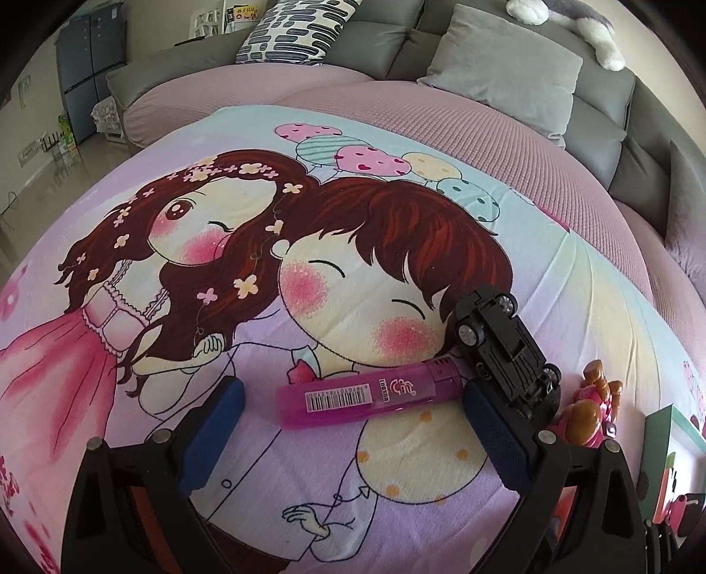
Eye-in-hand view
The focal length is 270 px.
> The spot at (197, 287) and the spot at (391, 486): which of them is farther from the lens?
The spot at (197, 287)
> depth from camera for the spot at (336, 292)
Round it.
0.13 m
> Say how far the spot at (148, 154) is from the spot at (336, 292). Round it.
0.27 m
> Which is closer to the camera if you compare the spot at (148, 154) and the spot at (348, 517)?
The spot at (348, 517)
